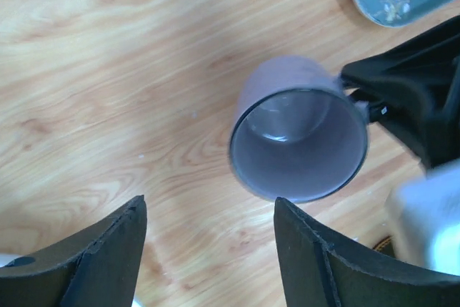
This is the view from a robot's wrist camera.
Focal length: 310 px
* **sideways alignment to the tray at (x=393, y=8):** Right by 185 mm.
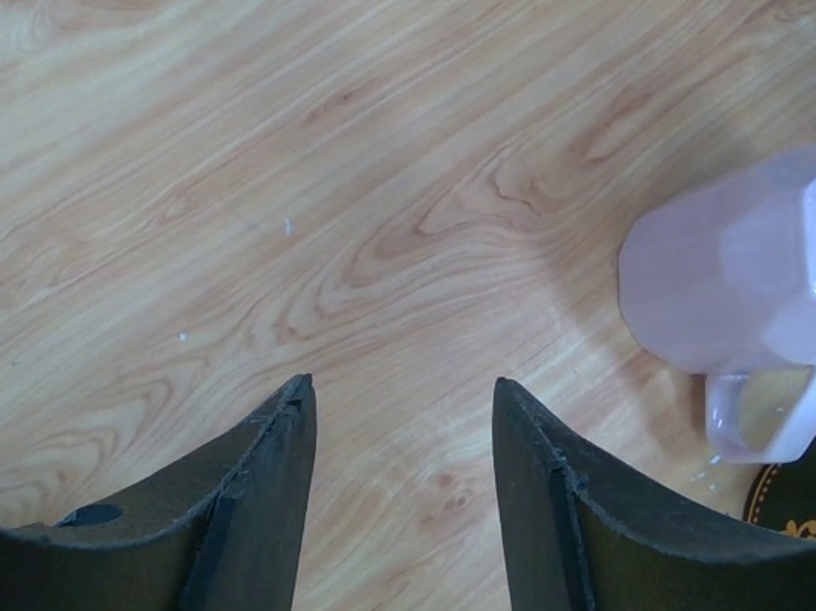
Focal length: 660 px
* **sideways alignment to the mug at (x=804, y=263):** Right by 117 mm.
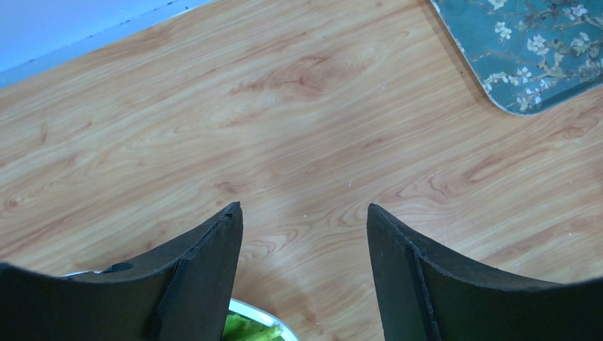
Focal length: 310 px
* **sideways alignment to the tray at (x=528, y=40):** Right by 270 mm.
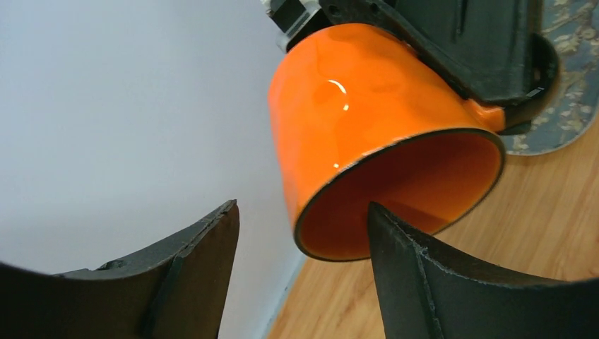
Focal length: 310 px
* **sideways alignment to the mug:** Right by 28 mm.
